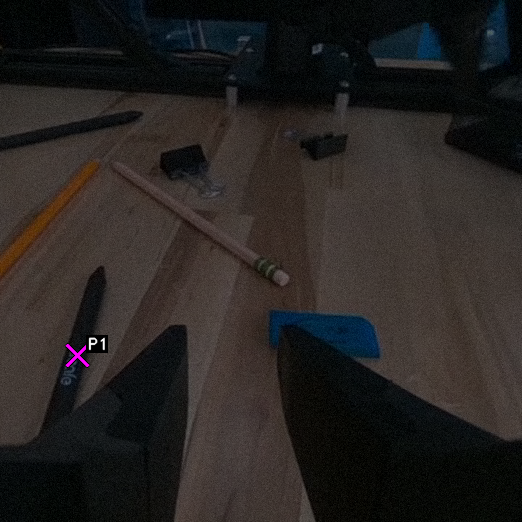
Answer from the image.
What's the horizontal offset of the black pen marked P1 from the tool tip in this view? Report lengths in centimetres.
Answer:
6.2 left
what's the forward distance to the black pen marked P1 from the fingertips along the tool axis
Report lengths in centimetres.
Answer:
8.2
